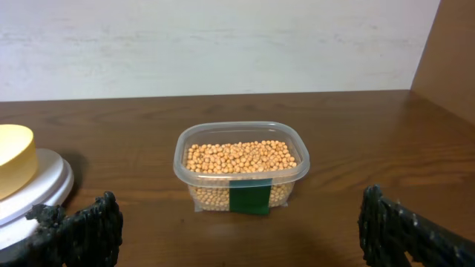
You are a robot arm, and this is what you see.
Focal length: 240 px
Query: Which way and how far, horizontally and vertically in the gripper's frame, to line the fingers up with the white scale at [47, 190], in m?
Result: left: 0.224 m and down: 0.109 m
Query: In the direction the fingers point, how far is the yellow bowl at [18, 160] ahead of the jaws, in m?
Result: around 0.154 m
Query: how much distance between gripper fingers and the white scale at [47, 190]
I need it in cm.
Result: around 29.3 cm
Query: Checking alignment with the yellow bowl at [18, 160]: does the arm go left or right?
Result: left
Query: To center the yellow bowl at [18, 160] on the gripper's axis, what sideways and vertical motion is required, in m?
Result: left: 0.241 m and down: 0.067 m
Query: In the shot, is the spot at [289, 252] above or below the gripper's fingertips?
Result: below
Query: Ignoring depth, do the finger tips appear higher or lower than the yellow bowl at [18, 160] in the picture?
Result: lower
